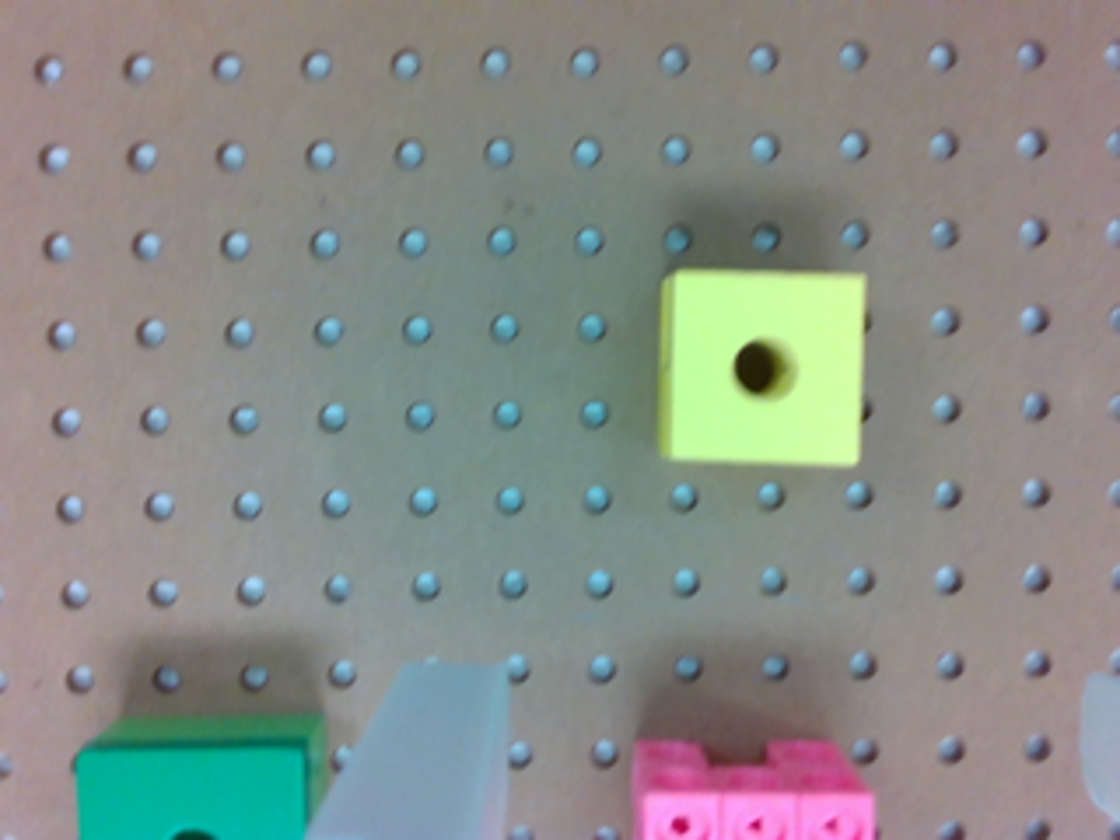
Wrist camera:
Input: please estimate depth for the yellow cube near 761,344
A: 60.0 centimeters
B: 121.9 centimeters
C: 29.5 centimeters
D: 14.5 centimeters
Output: C
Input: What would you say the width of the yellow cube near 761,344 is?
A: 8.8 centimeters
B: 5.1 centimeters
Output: B
